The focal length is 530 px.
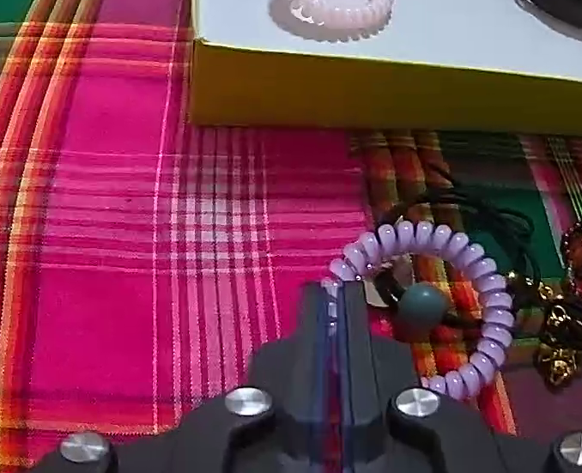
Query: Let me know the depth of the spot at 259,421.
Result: around 77mm
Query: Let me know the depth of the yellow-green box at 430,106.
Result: around 167mm
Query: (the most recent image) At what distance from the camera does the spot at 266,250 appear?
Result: around 150mm
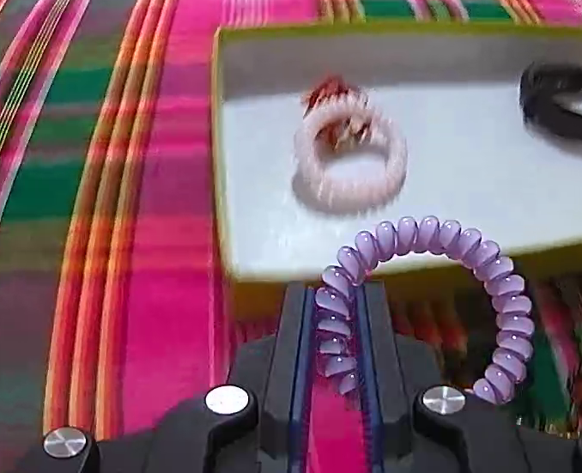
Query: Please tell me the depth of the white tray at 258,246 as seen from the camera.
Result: around 218mm
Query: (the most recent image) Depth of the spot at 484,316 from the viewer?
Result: around 202mm
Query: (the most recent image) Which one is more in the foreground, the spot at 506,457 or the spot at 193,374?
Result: the spot at 506,457
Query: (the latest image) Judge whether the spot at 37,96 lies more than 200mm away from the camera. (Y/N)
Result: Y
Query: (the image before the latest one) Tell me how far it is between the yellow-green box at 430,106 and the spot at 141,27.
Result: around 112mm
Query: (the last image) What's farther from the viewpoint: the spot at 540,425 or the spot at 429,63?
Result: the spot at 429,63
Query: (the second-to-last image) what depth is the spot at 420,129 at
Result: around 179mm
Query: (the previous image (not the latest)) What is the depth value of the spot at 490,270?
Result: around 137mm
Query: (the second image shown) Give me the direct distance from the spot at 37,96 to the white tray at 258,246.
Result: around 162mm
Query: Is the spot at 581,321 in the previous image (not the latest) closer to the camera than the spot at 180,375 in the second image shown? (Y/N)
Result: Y
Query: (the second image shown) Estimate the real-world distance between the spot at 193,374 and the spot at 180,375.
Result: around 5mm
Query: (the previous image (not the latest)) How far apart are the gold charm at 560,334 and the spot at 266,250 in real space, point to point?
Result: around 90mm
